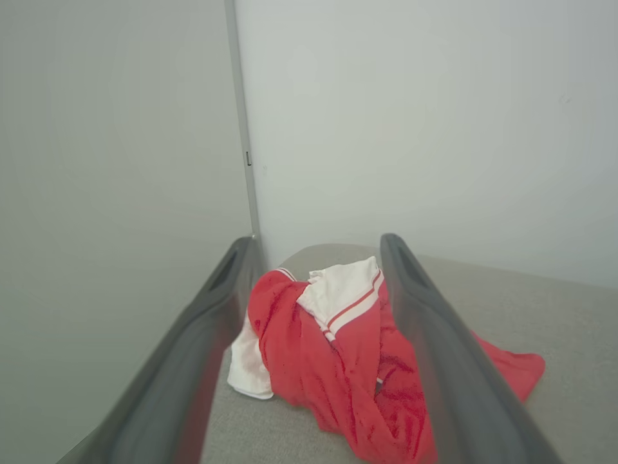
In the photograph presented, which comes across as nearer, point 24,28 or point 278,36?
point 24,28

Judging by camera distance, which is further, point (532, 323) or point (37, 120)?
point (37, 120)

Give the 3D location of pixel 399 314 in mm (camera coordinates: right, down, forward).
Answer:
(24, 22, 84)

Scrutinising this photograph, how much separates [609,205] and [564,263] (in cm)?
13.6

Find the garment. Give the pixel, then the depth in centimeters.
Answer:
[335, 348], 29.3 centimeters

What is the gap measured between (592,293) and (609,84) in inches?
13.68

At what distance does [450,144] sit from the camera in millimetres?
600

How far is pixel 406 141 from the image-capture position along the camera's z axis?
25.06 inches

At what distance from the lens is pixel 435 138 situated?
610 millimetres

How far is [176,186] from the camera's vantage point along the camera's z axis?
0.66 m

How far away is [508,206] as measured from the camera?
1.948ft

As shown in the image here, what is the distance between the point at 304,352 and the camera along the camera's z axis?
0.28 meters

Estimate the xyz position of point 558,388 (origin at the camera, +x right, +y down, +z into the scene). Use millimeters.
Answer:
(227, 144, 268)

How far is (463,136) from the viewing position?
584 millimetres

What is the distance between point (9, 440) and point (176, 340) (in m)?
0.64

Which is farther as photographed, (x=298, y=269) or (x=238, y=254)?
(x=298, y=269)

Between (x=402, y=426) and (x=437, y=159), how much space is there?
0.52 m

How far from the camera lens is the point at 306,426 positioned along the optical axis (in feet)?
0.89
